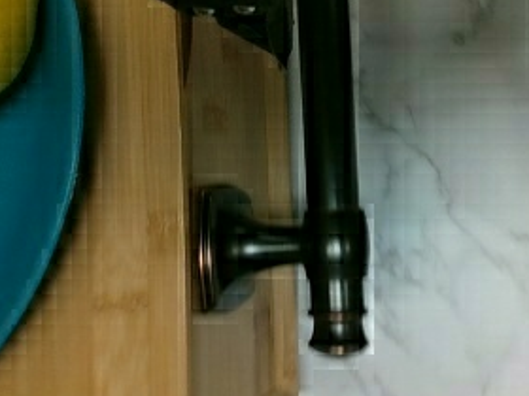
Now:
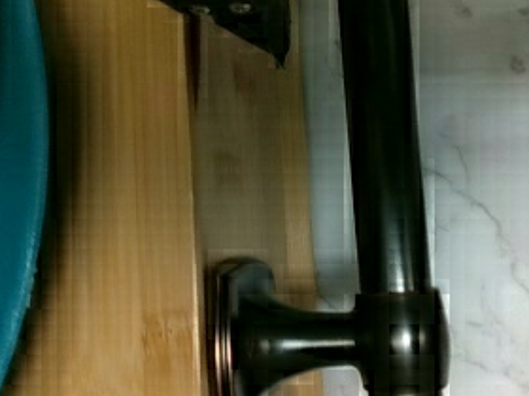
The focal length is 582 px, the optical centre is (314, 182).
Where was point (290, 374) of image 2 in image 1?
[257, 269]
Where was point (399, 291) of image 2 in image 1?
[333, 209]
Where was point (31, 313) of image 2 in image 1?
[73, 209]
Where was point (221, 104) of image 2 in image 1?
[210, 68]
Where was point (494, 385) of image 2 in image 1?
[429, 298]
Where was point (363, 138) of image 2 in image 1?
[313, 96]
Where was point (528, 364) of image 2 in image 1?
[456, 282]
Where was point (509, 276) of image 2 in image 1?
[445, 213]
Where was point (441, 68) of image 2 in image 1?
[396, 40]
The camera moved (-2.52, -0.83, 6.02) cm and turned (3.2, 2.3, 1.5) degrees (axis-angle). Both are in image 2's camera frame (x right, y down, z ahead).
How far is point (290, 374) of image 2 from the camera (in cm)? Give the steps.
Same point in image 1: (257, 269)
Lens distortion: small
With the camera's turn undone = (257, 269) rotated by (-3.2, -2.3, -1.5) degrees = (235, 305)
Disparity in y = 305 − 374 = -69 px
Pixels from centre = 305 − 182 = 123 px
Depth = (focal length × move down − pixels from centre × move ahead) ÷ disparity = (582 × (-0.83) − 123 × 6.02) ÷ (-69) = (-483.06 − 740.46) ÷ (-69) = -1223.52 ÷ (-69) = 17.7 cm
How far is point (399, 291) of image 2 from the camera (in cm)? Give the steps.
Same point in image 1: (333, 209)
Lens distortion: small
With the camera's turn undone = (333, 209) rotated by (-3.2, -2.3, -1.5) degrees = (311, 241)
Disparity in x = 311 − 399 = -88 px
Pixels from centre = 311 − 314 = -3 px
Depth = (focal length × move right − pixels from centre × move ahead) ÷ disparity = (582 × (-2.52) − (-3) × 6.02) ÷ (-88) = (-1466.64 − (-18.06)) ÷ (-88) = -1448.58 ÷ (-88) = 16.5 cm
